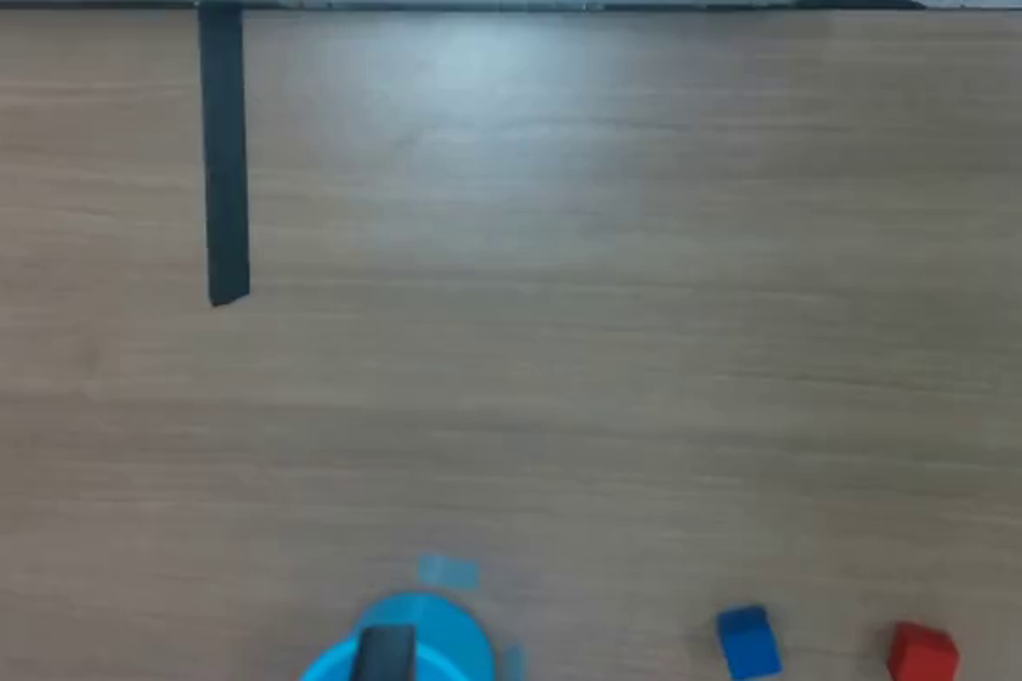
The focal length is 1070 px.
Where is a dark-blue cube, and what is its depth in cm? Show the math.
Pixel: (746, 637)
Opposite edges: (722, 650), (772, 637)
Apparent span = √((772 - 722)² + (650 - 637)²) = 52 px
Real span ≈ 2.5 cm
Distance = focal length · real span / apparent span = 1070 · 2.5 / 52 = 51.4 cm
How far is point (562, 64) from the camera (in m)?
0.543
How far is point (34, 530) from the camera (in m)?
0.618
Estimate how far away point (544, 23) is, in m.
0.542
